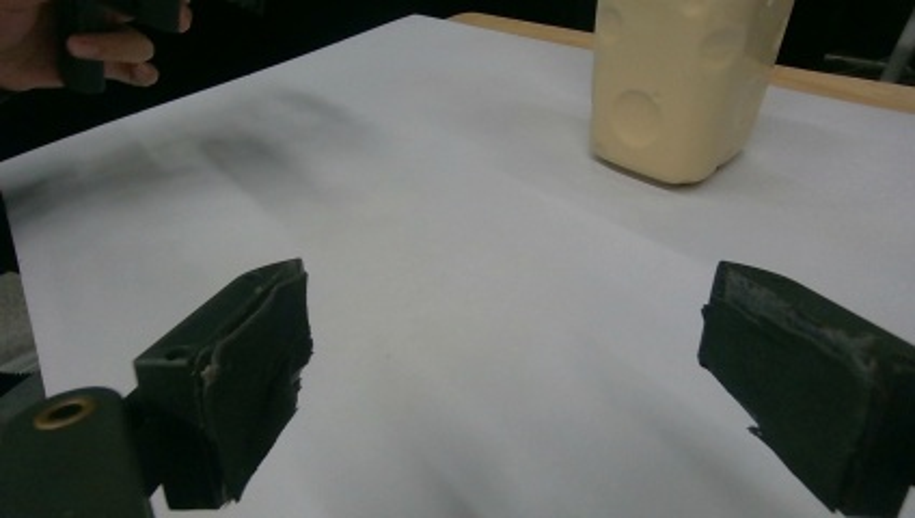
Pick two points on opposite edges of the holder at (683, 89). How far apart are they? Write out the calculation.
Actual size ≈ 9.9 cm
Edges: (592, 92), (765, 92)
Apparent size = 765 − 592 = 173 px
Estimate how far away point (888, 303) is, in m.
0.207
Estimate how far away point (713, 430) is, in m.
0.175
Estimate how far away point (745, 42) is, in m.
0.227
